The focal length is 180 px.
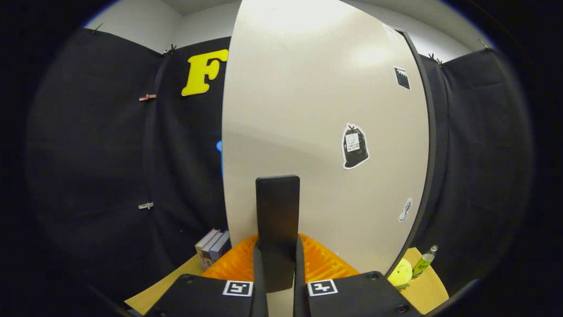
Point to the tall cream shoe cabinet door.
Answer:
[309, 95]

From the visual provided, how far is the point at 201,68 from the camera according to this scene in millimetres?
758

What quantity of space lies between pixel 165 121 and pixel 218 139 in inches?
13.52

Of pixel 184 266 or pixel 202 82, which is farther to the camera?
pixel 202 82

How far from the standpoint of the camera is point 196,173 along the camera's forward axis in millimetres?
803

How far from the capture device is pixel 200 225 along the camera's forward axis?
828mm

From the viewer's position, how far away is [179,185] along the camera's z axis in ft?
2.657

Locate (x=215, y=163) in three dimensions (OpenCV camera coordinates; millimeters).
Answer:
(-315, 29, 807)

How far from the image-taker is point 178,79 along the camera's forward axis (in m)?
0.767

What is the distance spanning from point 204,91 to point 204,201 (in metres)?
0.641

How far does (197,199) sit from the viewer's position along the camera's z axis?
0.810 m

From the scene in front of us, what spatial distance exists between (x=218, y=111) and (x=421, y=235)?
1.477 metres

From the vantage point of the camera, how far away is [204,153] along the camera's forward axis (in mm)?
804

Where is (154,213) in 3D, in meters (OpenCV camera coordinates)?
(-0.737, 0.361, 0.781)

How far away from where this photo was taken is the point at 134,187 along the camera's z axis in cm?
68.1

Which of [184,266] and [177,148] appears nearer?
[184,266]

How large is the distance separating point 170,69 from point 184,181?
2.484 ft
